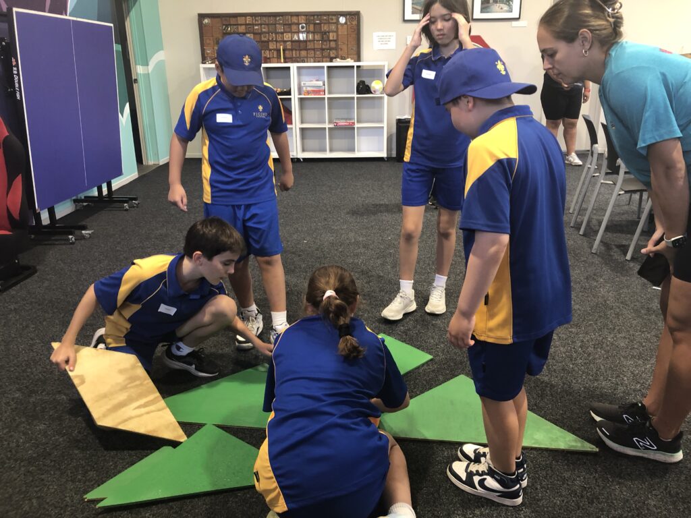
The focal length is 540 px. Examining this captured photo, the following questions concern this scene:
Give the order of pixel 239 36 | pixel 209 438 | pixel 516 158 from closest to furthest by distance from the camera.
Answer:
pixel 516 158 → pixel 209 438 → pixel 239 36

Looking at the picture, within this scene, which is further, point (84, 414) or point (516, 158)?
point (84, 414)

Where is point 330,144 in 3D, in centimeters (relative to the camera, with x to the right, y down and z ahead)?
(-21, -158, 739)

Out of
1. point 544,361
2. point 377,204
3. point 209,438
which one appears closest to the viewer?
point 544,361

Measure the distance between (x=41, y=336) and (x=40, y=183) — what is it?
5.55 ft

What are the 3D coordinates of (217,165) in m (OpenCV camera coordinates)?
(-0.52, -0.38, 2.17)

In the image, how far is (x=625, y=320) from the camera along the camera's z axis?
8.42 ft

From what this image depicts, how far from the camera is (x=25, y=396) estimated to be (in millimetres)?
1989

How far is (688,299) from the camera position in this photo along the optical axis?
1419 millimetres

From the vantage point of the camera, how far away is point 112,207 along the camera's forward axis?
479 cm

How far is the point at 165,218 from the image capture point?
175 inches

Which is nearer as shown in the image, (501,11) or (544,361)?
(544,361)

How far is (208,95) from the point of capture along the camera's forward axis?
210cm

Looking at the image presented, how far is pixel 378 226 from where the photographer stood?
163 inches

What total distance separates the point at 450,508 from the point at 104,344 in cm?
136

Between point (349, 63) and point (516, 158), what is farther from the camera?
point (349, 63)

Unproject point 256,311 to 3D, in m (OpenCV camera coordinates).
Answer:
(-0.41, 0.24, 2.46)

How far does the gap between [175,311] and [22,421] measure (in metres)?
0.63

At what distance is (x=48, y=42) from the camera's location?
370cm

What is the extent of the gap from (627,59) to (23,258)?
3.57m

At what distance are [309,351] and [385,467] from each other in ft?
1.12

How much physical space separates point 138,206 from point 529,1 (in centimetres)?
544

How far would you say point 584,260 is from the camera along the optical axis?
3.36 metres
